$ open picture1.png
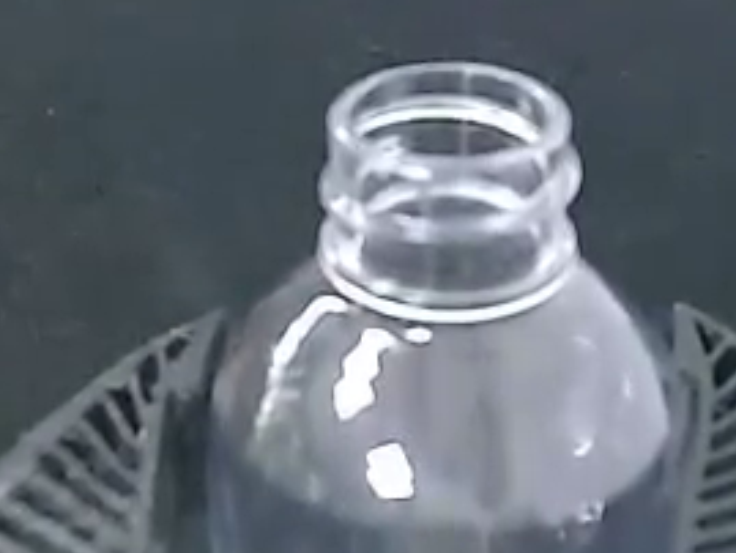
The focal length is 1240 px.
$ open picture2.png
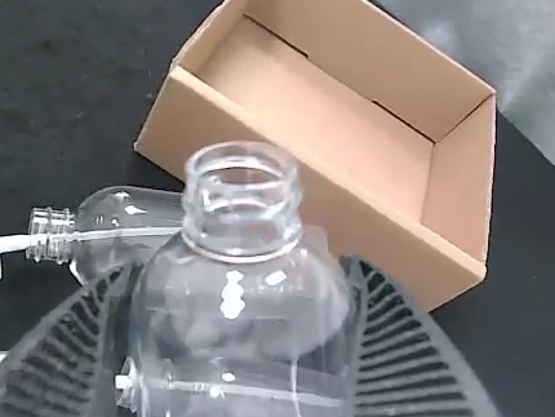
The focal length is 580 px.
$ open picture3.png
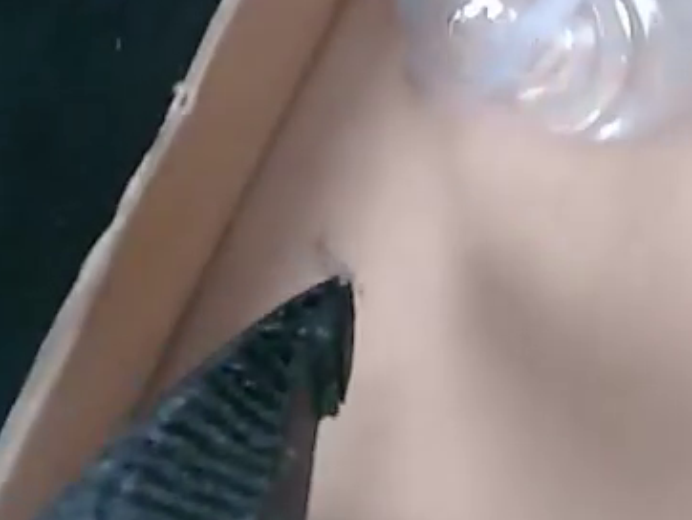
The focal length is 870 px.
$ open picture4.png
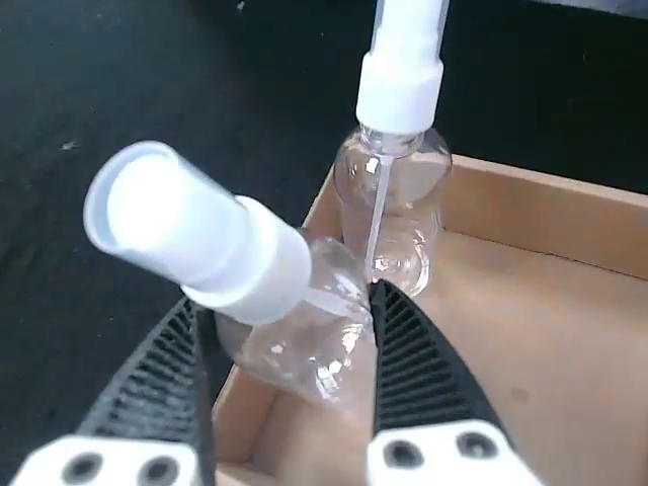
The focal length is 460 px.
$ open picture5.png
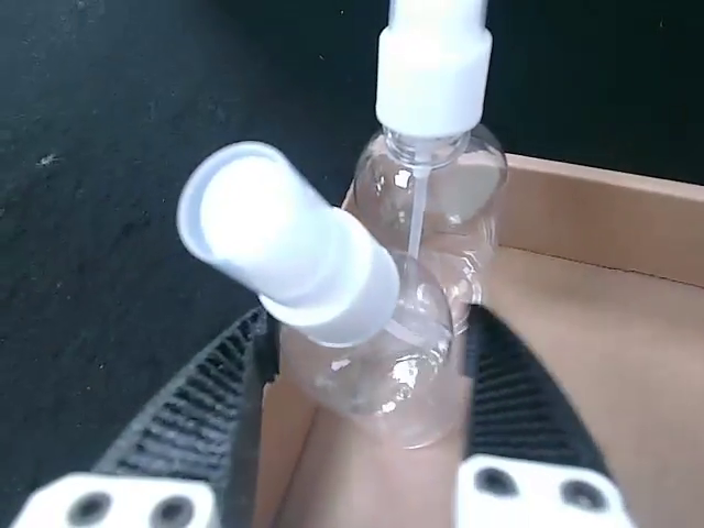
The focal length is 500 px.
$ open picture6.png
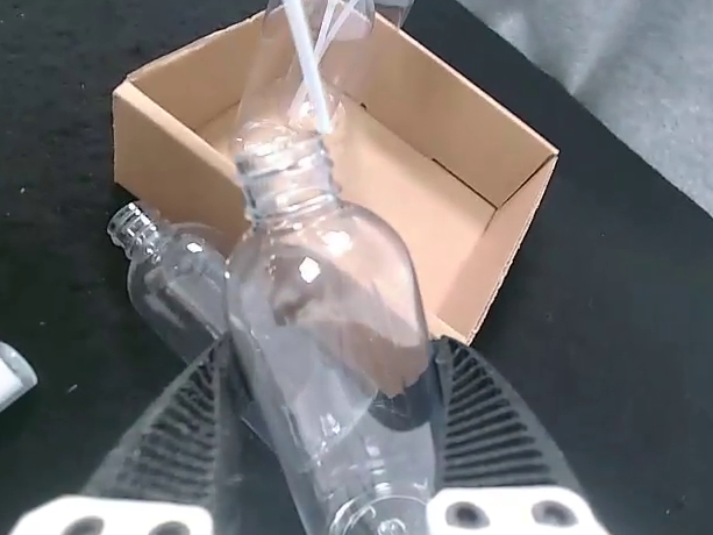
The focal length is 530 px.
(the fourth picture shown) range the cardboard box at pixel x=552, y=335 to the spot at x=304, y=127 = 7.1 inches
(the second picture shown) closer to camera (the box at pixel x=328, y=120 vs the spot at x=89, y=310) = the spot at x=89, y=310
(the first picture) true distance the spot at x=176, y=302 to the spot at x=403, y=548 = 6.8 inches
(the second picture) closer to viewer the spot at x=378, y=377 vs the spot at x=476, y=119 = the spot at x=378, y=377
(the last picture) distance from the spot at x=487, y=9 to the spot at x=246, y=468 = 14.3 inches
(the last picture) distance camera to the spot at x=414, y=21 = 14.3 inches
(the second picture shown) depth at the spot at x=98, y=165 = 9.5 inches
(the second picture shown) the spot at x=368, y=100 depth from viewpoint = 14.2 inches
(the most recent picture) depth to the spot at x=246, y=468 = 7.3 inches
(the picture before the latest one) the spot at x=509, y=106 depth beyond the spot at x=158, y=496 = 6.6 inches
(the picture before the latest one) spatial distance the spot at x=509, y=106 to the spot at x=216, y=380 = 7.9 inches
